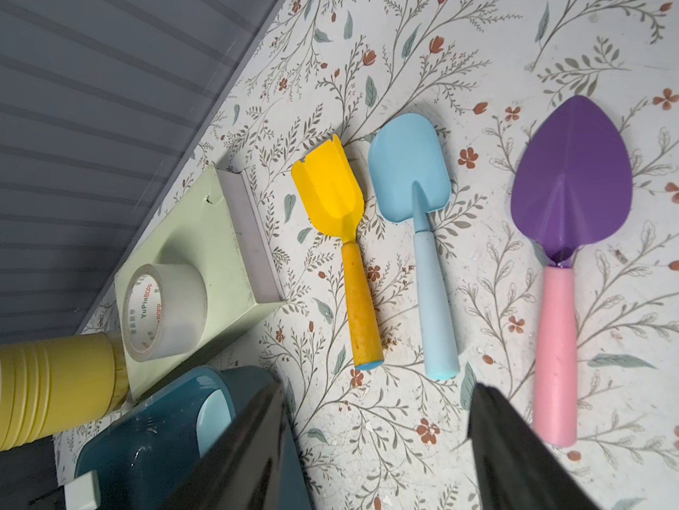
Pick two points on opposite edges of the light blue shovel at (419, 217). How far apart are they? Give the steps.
Actual size ≈ 20.0 cm
Edge pixels: (395, 118), (458, 372)
Apparent size = √((458 − 395)² + (372 − 118)²) = 262 px
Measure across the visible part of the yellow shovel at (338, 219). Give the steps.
Actual size ≈ 19.4 cm
Edge pixels: (315, 148), (382, 352)
Apparent size = √((382 − 315)² + (352 − 148)²) = 215 px
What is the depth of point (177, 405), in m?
0.405
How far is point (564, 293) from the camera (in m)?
0.214
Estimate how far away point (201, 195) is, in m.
0.419
